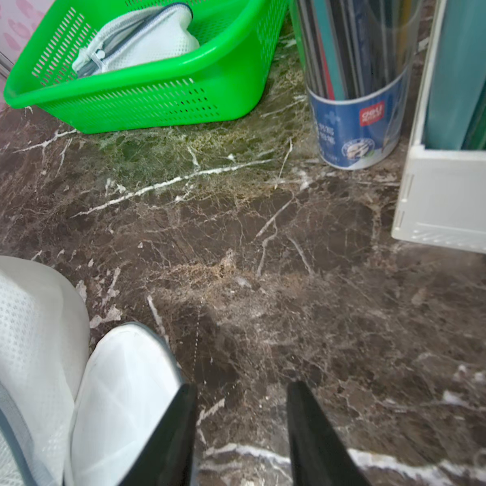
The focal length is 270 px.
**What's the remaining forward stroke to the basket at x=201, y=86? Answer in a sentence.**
Looking down the gripper's axis, the fingertips are behind the basket at x=201, y=86 by 8.9 inches.

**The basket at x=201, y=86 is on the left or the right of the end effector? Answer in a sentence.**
The lateral correction needed for the basket at x=201, y=86 is to the left.

